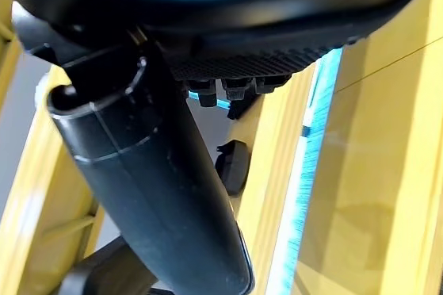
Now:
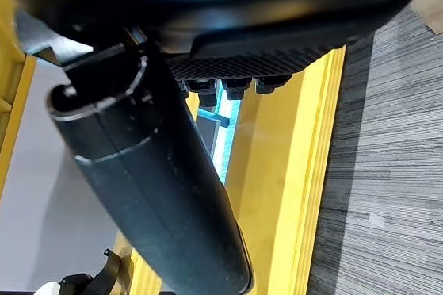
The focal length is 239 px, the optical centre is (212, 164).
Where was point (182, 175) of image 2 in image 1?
on the gripper
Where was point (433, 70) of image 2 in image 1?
out of view
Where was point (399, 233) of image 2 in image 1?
out of view
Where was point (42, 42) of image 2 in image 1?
on the gripper
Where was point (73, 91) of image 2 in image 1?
on the gripper
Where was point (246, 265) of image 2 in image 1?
on the gripper
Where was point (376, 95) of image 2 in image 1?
out of view
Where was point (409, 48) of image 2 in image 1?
out of view
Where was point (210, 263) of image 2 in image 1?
on the gripper
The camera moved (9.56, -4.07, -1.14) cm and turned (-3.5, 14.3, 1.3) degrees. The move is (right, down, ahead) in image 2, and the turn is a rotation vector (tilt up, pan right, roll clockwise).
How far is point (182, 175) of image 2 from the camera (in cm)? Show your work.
In image 1: it moves with the camera, so can't triangulate
Estimated depth ≈ 6.4 cm
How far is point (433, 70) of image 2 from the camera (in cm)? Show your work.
In image 1: out of view, so can't triangulate
Estimated depth ≈ 62.0 cm
